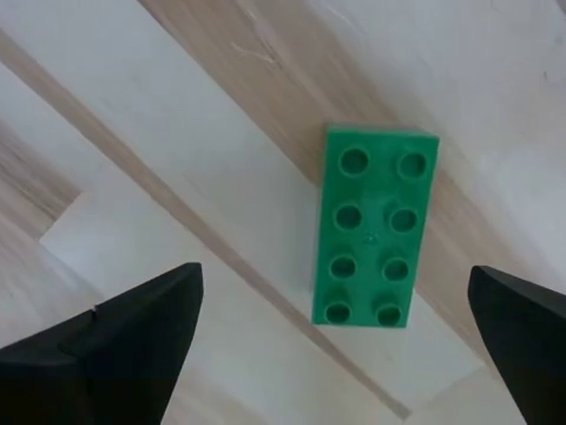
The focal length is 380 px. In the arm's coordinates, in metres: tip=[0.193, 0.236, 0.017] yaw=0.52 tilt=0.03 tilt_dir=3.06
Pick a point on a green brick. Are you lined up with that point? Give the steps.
Green brick: pixel (374, 227)
Going straight down, the gripper lands at: (338, 267)
Error right in the image: about 0.010 m
Error up in the image: about 0.013 m
Image right, in the arm's axes = (cos(yaw), sin(yaw)) = (cos(0.52), sin(0.52)) = (0.868, 0.497)
Image up, in the arm's axes = (-sin(yaw), cos(yaw)) = (-0.497, 0.868)
Move = error right * image right + error up * image up = 0.010 * (0.868, 0.497) + 0.013 * (-0.497, 0.868) = (0.002, 0.016) m
New position = tip + move = (0.193, 0.236) + (0.002, 0.016) = (0.195, 0.252) m
Length of the move = sqrt(0.002^2 + 0.016^2) = 0.016 m
Lined up (within 0.02 m)? 0.016 < 0.02, so yes
